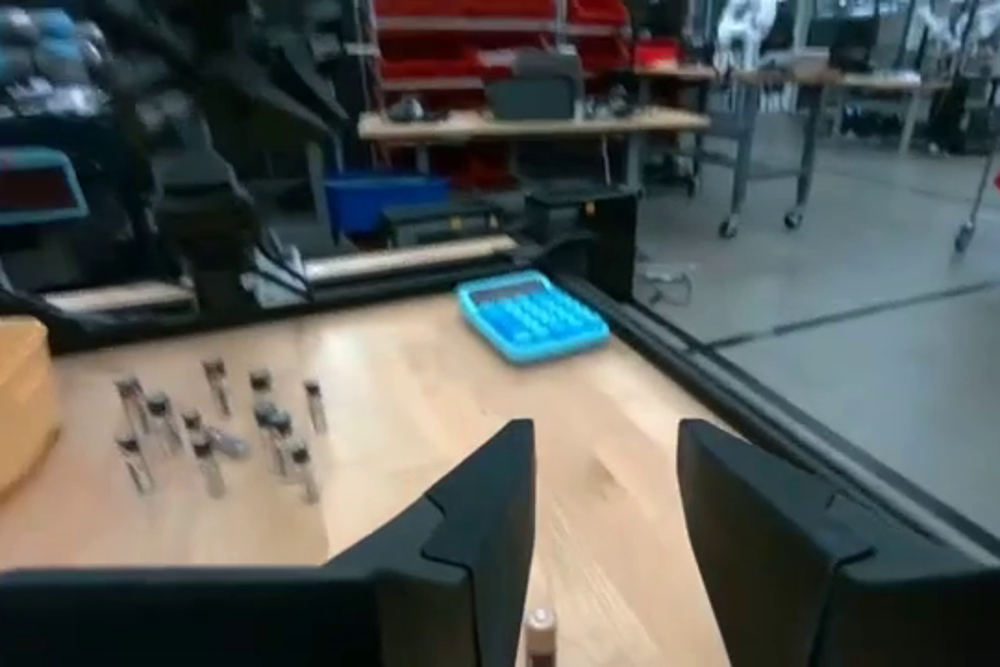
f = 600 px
Pushed sideways the short way to the frame's border, which border does the small battery at [213, 364] hit, right or left? Format: JSON
Answer: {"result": "left"}
Pulling the small battery at [213, 364] to centre it in the picture: is the leading edge its left or right side? Format: JSON
Answer: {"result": "right"}
